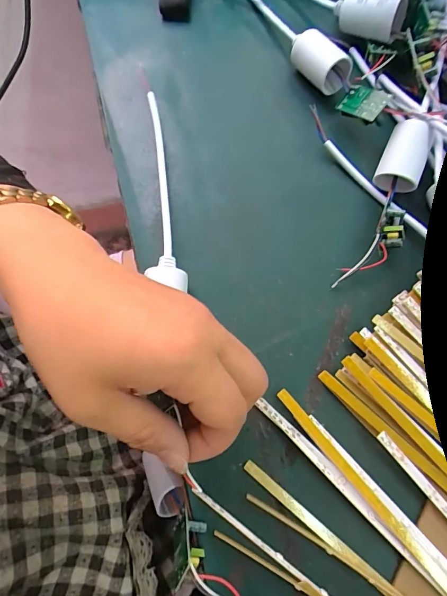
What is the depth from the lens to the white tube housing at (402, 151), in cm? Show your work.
Edge pixels: (415, 118), (386, 191)
Physical span parallel to the image plane ≈ 5.5 cm
Span in pixels = √((415 - 386)² + (191 - 118)²) = 79 px
Focal length ≈ 380 px
Distance from the camera = focal length × physical span / span in pixels = 380 × 5.5 / 79 = 26.5 cm
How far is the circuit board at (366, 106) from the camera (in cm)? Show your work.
Edge pixels: (335, 108), (390, 98)
Physical span parallel to the image plane ≈ 3.9 cm
Span in pixels = √((390 - 335)² + (108 - 98)²) = 56 px
Distance from the camera = focal length × physical span / span in pixels = 380 × 3.9 / 56 = 26.5 cm
